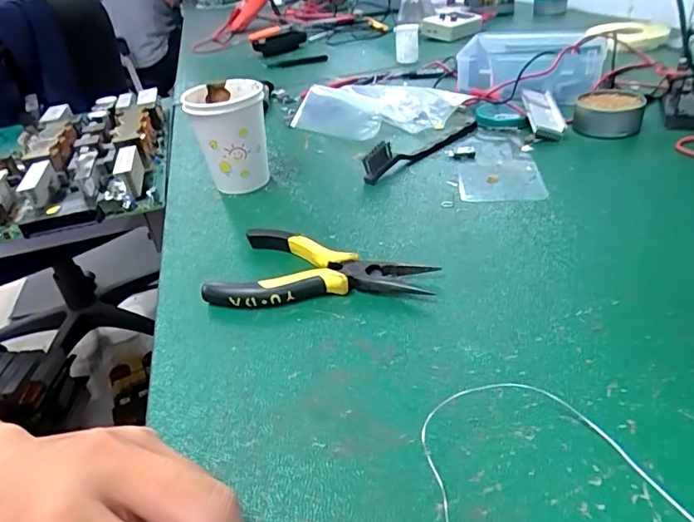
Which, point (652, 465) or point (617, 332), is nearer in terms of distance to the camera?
point (652, 465)

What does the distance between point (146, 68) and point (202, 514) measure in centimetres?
241.1

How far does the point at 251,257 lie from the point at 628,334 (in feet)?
0.876

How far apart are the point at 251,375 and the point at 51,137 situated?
0.444 m

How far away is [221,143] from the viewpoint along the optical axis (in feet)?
1.479

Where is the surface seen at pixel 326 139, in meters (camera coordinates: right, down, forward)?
(-0.023, -0.136, 0.569)

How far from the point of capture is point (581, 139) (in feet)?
1.676

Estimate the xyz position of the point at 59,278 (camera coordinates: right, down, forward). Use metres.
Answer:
(-0.775, 0.048, 1.372)

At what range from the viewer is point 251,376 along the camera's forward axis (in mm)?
294

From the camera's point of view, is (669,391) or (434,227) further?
(434,227)

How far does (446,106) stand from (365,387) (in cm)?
40.9

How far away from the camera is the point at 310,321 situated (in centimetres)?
32.5

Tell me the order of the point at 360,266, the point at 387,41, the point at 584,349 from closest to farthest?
1. the point at 584,349
2. the point at 360,266
3. the point at 387,41

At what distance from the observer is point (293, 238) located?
1.249ft

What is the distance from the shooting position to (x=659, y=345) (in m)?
0.278

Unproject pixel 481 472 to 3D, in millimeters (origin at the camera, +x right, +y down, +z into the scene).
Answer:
(61, 95, 229)

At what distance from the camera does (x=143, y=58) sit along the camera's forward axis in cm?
221.5

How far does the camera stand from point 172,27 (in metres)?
2.209

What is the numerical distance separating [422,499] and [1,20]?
93.8 centimetres

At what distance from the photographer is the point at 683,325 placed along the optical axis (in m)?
0.288

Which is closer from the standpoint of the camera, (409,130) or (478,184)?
(478,184)

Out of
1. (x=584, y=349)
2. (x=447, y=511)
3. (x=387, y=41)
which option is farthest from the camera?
(x=387, y=41)

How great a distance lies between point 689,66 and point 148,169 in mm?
556
